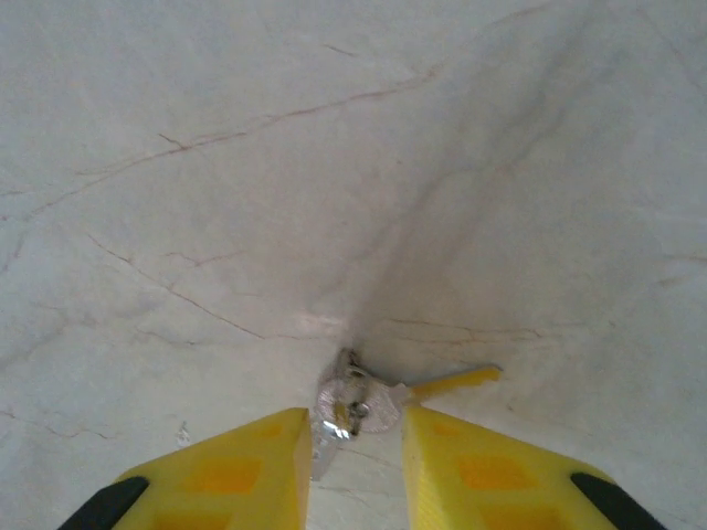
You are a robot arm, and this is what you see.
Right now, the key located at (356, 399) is twelve millimetres from the gripper tips.
